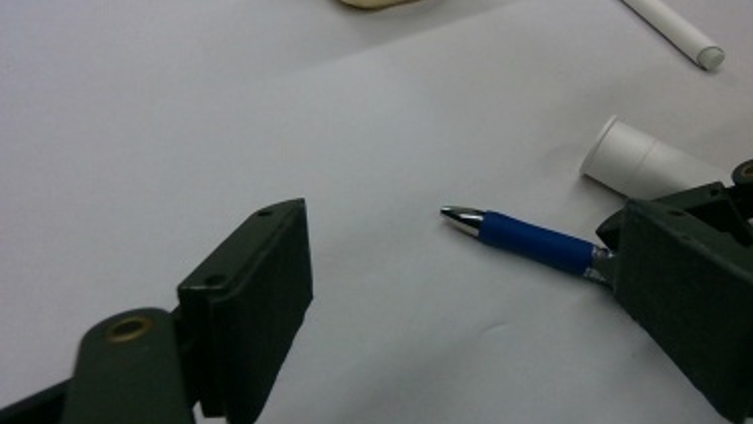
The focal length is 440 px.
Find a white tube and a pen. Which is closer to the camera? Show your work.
White tube: pixel (693, 43), depth ≈ 23.5 cm
Pen: pixel (548, 247), depth ≈ 15.2 cm
Compare the depths: 15.2 < 23.5
Answer: pen
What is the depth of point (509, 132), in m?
0.199
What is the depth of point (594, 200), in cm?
17.4
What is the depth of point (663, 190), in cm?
15.9
